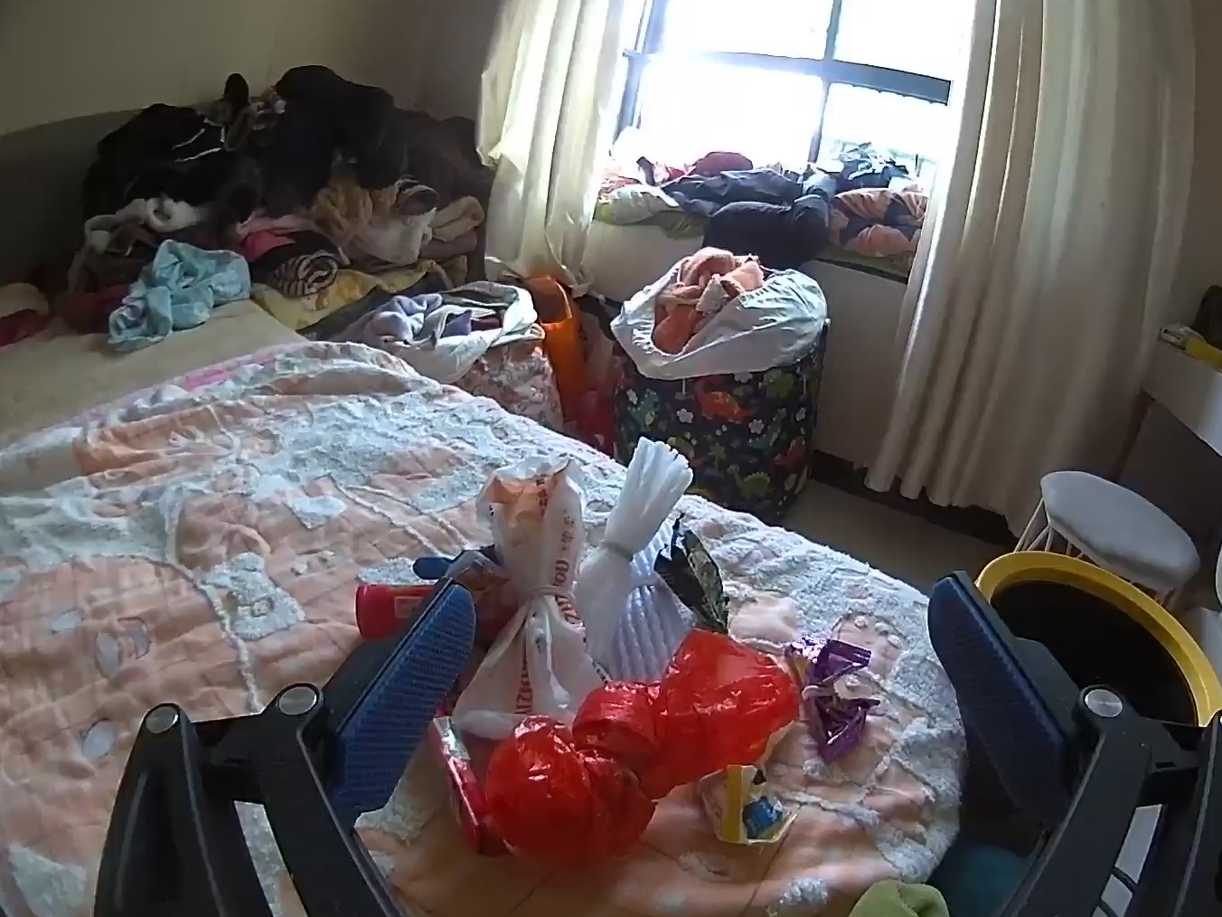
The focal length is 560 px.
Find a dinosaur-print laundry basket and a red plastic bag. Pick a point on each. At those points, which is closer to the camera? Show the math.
Dinosaur-print laundry basket: pixel (741, 428), depth: about 124.2 cm
Red plastic bag: pixel (570, 795), depth: about 16.1 cm
Depths: 16.1 < 124.2
Closer to the camera: red plastic bag
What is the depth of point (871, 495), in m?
1.56
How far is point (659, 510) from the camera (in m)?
0.33
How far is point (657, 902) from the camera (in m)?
0.17
